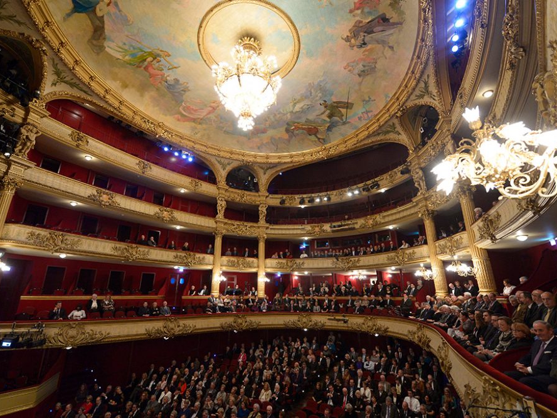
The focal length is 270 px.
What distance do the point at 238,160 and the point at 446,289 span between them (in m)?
14.9

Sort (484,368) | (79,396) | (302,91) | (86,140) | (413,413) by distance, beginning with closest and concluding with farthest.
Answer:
(484,368), (413,413), (79,396), (86,140), (302,91)

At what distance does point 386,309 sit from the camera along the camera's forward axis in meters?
13.5

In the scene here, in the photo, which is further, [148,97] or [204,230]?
[204,230]

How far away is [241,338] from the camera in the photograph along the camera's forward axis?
16219 millimetres

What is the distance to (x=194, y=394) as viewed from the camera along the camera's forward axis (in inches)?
428

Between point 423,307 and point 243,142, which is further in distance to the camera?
point 243,142

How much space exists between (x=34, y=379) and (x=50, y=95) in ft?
39.4

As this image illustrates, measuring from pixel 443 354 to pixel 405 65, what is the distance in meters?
12.1

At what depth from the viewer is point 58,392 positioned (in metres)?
11.2

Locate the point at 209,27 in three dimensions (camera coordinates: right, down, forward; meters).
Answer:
(-3.15, -8.25, 12.22)

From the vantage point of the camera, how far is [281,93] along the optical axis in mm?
15597

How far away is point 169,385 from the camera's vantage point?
11.5m

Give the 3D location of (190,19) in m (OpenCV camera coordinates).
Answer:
(-3.87, -8.35, 11.77)

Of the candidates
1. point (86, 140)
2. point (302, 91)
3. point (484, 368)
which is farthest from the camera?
point (302, 91)

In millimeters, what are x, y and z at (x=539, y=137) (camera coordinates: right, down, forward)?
(2864, -790, 3061)

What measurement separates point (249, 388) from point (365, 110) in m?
15.4

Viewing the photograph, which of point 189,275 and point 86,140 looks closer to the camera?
point 86,140

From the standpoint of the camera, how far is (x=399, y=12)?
11.1 metres

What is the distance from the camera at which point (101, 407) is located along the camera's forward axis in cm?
955

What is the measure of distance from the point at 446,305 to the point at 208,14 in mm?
14713

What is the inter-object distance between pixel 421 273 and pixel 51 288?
1850 cm

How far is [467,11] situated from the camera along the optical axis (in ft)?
31.9
